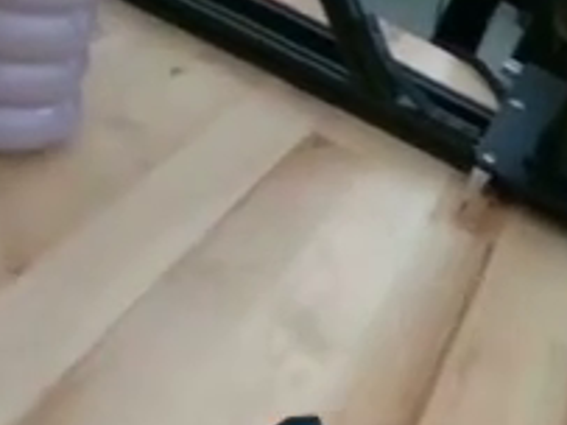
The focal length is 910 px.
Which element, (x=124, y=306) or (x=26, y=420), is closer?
(x=26, y=420)

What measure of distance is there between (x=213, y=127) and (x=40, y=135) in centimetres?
11.7

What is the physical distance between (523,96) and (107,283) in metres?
0.384

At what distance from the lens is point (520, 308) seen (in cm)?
50.9

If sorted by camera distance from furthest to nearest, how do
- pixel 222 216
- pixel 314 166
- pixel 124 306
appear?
pixel 314 166 > pixel 222 216 > pixel 124 306

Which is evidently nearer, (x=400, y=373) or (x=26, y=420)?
(x=26, y=420)

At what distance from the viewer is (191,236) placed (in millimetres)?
476

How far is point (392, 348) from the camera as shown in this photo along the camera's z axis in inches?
17.63

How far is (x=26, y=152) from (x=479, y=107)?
329mm

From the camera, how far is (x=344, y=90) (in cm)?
63.1

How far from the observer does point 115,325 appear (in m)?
0.410

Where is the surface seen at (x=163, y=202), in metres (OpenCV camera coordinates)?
(-0.060, -0.004, 0.493)

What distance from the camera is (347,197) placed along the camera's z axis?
0.548m

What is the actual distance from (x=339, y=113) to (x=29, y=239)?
25.7 centimetres

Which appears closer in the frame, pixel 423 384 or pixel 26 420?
pixel 26 420

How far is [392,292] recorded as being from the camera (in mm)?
486

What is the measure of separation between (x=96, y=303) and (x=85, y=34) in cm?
13.7

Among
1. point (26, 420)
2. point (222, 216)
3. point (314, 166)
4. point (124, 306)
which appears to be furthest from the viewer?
point (314, 166)

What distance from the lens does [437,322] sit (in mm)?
475

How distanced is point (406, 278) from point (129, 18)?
0.277 m

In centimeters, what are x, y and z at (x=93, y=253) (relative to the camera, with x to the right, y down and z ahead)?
(-8.6, 2.0, 44.5)

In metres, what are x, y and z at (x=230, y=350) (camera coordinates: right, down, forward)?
(-0.022, 0.063, 0.417)

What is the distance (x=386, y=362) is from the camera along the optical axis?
44.0cm
